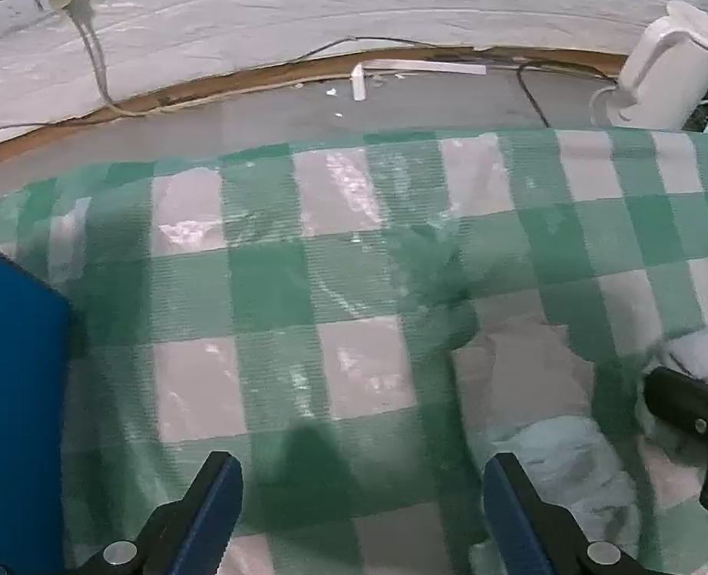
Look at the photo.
Q: Estimate the distance between the camera and pixel (38, 560).
(A) 0.110 metres
(B) 0.062 metres
A: (A)
Q: Out of pixel (630, 516) and pixel (350, 528), which is closer in?
(A) pixel (630, 516)
(B) pixel (350, 528)
A: (A)
Q: which of pixel (14, 500) and pixel (607, 279) does the camera see from farther away
(A) pixel (607, 279)
(B) pixel (14, 500)
A: (A)
Q: Out of pixel (346, 432) and pixel (492, 487), which one is the farther away?
(A) pixel (492, 487)
(B) pixel (346, 432)
A: (B)
